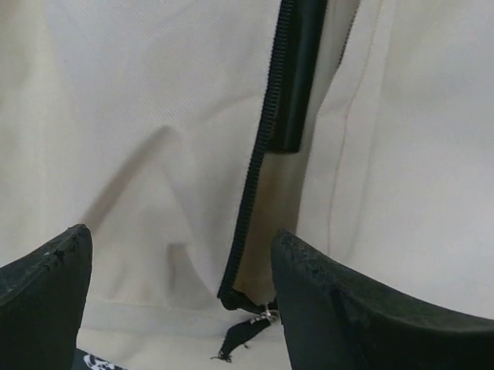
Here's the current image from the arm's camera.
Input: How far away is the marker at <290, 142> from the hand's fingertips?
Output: about 2.9 inches
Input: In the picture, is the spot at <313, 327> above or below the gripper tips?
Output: below
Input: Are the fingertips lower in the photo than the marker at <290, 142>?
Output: yes
